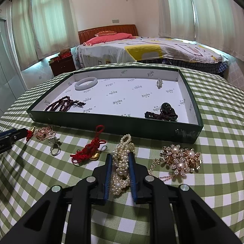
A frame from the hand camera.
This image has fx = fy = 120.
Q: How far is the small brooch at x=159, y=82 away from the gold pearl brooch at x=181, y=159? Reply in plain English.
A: 20.7 cm
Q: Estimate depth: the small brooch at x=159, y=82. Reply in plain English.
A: The camera is 26.1 cm from the small brooch at x=159, y=82.
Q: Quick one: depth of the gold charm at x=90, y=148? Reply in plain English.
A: Around 13.2 cm.
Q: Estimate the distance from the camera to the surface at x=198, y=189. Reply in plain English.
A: It's about 8.9 cm away.
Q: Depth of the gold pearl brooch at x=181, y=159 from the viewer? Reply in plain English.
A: I'd say 10.8 cm.
